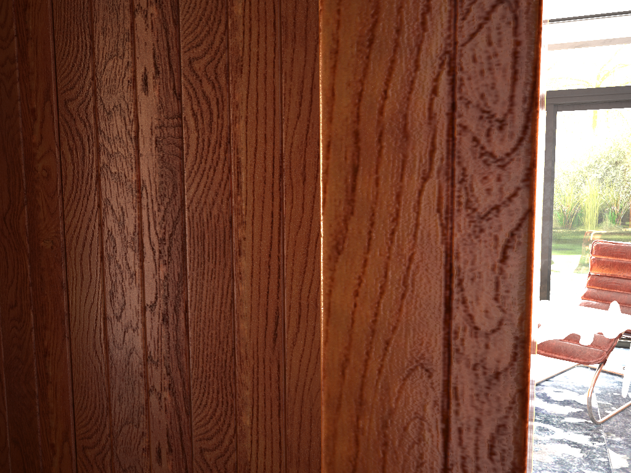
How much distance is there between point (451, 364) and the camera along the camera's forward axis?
0.39 m

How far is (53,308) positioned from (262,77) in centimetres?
79

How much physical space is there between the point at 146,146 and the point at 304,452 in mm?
736

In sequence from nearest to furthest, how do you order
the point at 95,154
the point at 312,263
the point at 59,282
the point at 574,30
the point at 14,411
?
1. the point at 312,263
2. the point at 95,154
3. the point at 59,282
4. the point at 14,411
5. the point at 574,30

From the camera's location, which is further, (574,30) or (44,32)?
(574,30)

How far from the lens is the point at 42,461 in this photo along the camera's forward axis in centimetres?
143

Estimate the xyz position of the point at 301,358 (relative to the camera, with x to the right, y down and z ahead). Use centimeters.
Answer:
(-3, 25, 110)

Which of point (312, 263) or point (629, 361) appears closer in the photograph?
point (312, 263)

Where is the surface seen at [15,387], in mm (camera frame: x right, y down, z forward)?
(-793, 398, 1443)

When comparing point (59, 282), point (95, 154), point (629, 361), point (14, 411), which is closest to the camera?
point (95, 154)

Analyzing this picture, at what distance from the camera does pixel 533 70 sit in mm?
348

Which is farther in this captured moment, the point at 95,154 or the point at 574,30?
the point at 574,30

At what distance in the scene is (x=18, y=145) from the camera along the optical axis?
1354 mm

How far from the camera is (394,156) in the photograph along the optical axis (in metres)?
0.39

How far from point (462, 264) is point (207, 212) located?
85 cm

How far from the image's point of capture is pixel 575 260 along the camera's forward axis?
443cm

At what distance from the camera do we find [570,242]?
175 inches

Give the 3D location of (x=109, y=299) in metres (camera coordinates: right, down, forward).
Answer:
(-0.48, 0.15, 1.29)

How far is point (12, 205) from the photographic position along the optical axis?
1.38 meters

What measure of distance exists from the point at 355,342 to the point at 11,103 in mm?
1286

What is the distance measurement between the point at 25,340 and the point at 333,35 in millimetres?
1334

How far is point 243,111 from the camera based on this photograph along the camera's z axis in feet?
3.61

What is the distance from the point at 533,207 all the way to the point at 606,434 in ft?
9.97
